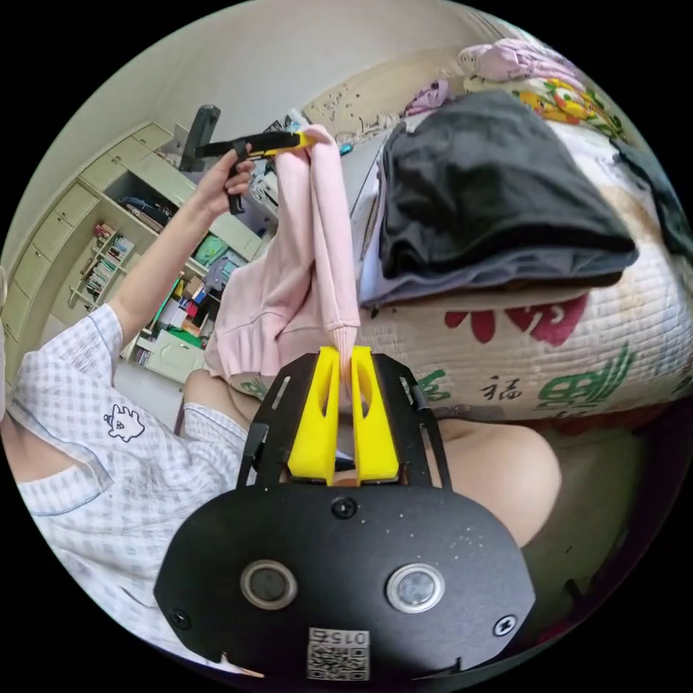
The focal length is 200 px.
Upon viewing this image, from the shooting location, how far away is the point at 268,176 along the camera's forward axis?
174.2 centimetres

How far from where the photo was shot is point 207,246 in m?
2.145

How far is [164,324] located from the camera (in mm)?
1927

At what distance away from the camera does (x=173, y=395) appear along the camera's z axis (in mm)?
2224

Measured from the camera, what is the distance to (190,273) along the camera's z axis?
204.7 centimetres

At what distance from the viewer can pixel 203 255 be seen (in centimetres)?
213.4

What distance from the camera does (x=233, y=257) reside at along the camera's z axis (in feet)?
8.173

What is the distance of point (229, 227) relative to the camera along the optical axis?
2273 millimetres
